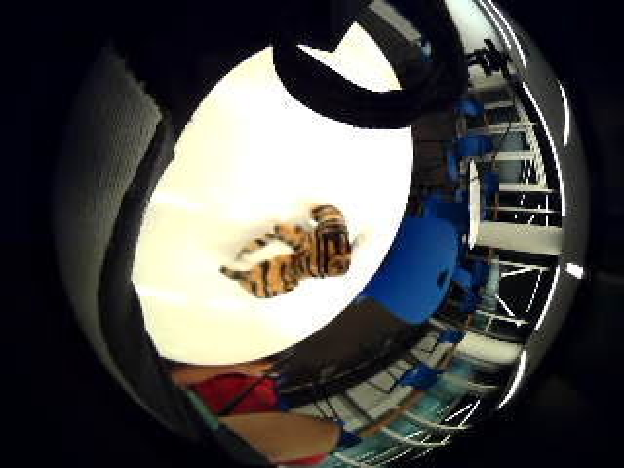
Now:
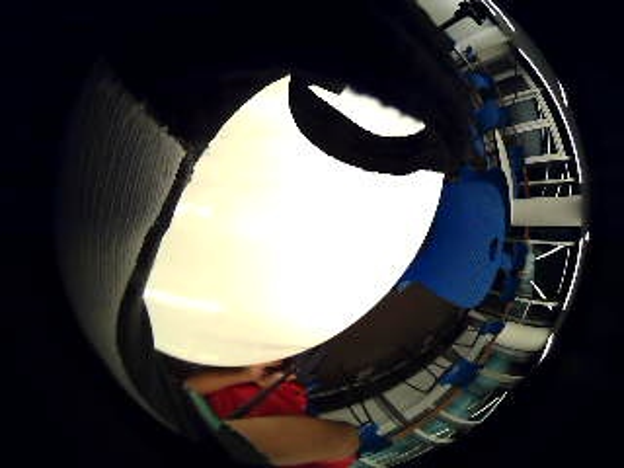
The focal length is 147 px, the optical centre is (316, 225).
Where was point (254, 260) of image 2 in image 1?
[248, 302]
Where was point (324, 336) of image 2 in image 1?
[293, 345]
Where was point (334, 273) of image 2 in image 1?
[301, 307]
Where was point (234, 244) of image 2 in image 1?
[235, 293]
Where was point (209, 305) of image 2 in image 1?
[216, 329]
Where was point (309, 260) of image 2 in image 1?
[284, 300]
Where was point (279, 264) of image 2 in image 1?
[265, 303]
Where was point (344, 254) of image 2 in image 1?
[308, 295]
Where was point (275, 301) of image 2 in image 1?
[262, 325]
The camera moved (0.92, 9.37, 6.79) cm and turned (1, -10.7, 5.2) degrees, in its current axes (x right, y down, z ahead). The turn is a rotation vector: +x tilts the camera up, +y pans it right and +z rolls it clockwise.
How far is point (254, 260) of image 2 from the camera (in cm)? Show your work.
In image 1: (248, 302)
Lens distortion: too large to triangulate
Depth ≈ 14.3 cm
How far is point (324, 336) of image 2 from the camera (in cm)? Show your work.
In image 1: (293, 345)
Lens distortion: too large to triangulate
Depth ≈ 16.9 cm
